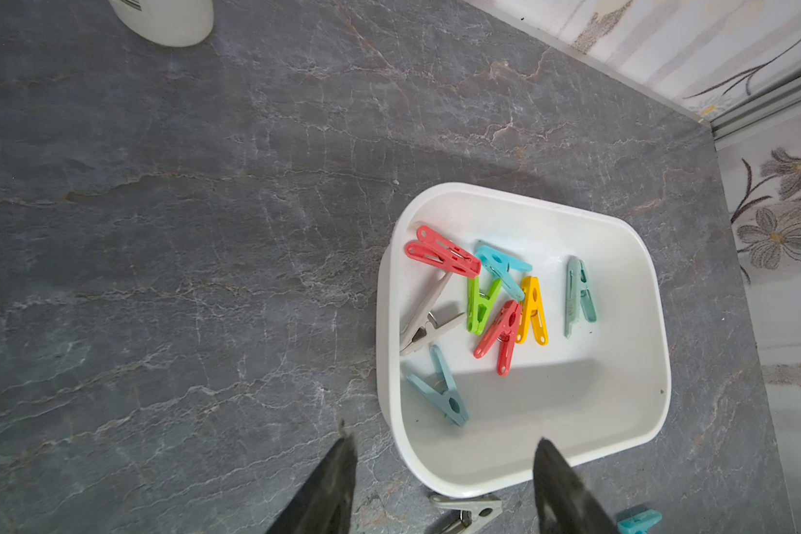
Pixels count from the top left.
From the end effector fingertips to the white storage box seen at (657, 333) it is 25.3 cm.
